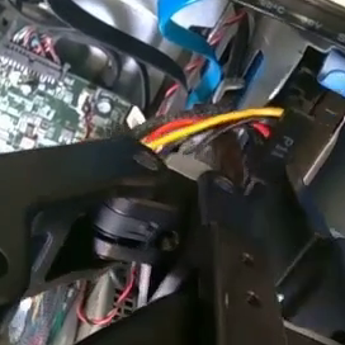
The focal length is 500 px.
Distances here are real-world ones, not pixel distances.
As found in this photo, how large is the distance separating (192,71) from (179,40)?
5.1 cm

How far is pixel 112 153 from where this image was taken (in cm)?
10.9

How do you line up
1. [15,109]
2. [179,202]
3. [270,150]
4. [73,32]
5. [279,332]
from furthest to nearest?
[15,109], [73,32], [270,150], [179,202], [279,332]

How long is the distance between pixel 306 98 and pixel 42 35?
0.164 meters

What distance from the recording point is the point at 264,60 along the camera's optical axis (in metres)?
0.164

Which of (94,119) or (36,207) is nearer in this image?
(36,207)

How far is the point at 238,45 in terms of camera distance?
0.184 meters

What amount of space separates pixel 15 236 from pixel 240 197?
5.4 cm

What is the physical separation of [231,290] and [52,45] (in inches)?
8.29

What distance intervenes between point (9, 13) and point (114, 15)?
0.052 m

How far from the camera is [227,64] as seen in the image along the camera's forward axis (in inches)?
7.33

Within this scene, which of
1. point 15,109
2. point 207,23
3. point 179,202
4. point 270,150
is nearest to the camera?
point 179,202

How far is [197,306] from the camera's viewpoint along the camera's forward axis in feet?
0.279

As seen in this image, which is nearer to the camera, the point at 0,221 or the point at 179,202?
the point at 0,221

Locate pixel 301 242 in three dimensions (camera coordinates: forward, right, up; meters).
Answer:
(0.117, 0.031, -0.017)

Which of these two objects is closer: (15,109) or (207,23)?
(207,23)

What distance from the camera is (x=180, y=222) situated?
107 millimetres

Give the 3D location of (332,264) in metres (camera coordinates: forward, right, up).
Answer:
(0.104, 0.034, -0.020)

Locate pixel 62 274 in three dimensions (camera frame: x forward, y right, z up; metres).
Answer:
(0.097, -0.020, -0.019)

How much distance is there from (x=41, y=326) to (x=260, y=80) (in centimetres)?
18.0

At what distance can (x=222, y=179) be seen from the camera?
11.9cm

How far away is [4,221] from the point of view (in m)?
0.078

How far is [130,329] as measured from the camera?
2.99 inches
